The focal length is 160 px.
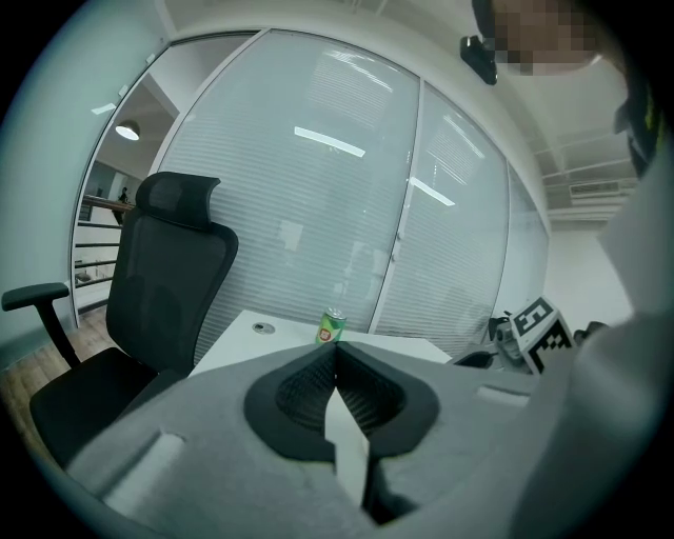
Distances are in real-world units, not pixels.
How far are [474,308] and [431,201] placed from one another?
787 mm

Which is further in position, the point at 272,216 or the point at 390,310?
the point at 390,310

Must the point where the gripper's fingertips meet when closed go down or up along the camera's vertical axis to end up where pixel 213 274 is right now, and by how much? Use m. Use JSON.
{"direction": "up", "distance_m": 0.031}

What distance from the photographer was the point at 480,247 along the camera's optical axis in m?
0.822

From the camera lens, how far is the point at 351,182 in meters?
0.595

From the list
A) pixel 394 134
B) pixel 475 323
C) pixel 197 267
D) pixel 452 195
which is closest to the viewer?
pixel 197 267

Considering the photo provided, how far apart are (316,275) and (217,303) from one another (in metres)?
0.406

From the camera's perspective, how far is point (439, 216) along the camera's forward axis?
0.711m

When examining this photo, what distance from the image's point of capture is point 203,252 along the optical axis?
38.1 cm

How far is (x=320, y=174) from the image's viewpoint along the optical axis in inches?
22.23

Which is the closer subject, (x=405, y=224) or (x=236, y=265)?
(x=236, y=265)

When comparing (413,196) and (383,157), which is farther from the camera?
(413,196)

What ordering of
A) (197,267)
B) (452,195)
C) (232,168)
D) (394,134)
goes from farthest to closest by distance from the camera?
(452,195) → (394,134) → (232,168) → (197,267)

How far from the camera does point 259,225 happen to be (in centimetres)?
53.7

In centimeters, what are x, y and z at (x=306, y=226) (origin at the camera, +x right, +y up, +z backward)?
(-11.4, 14.7, -57.7)

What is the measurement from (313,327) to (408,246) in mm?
525

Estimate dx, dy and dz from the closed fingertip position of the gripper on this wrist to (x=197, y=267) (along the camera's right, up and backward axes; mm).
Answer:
(-408, 48, -259)

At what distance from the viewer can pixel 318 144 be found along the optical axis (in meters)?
0.547

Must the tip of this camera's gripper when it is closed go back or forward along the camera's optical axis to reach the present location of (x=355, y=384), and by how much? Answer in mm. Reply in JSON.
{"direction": "back", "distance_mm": 33}

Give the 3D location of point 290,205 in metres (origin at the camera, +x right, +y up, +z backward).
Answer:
(-0.175, 0.224, -0.554)

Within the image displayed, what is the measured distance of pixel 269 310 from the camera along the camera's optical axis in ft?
1.879

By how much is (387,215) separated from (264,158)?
1.781 feet

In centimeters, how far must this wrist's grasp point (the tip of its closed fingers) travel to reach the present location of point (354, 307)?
55.9

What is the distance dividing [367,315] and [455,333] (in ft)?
2.237

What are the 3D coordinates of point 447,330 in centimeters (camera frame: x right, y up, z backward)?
(65.9, -38.5, -80.9)

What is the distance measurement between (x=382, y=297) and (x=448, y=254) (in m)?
0.450

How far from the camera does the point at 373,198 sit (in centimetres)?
62.3
